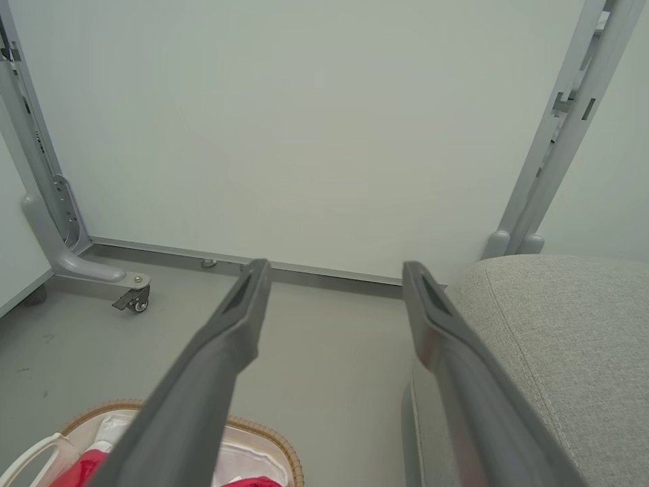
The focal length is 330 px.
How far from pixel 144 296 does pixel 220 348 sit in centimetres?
74.5

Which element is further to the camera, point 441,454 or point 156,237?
point 156,237

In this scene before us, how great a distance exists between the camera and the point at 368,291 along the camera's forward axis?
84.4 cm

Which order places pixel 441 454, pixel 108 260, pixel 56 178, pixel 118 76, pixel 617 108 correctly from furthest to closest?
pixel 108 260 > pixel 56 178 > pixel 118 76 > pixel 617 108 > pixel 441 454

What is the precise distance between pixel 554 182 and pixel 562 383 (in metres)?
0.476

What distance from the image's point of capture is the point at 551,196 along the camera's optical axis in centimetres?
61.9

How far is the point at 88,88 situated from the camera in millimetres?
617

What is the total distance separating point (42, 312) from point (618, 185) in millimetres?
1199

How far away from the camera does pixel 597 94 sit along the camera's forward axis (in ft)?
1.716

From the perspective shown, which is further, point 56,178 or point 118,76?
point 56,178

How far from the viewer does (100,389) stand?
57.4 centimetres

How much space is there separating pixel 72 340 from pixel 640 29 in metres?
1.130

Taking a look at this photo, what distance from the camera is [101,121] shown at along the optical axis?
0.651 m

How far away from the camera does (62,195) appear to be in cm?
72.7

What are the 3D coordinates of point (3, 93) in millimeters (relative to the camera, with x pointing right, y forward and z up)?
(-556, 541, 260)

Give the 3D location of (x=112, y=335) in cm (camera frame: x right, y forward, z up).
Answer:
(-43.6, 67.1, -19.0)

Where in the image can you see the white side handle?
[30, 459]

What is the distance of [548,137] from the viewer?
1.872ft
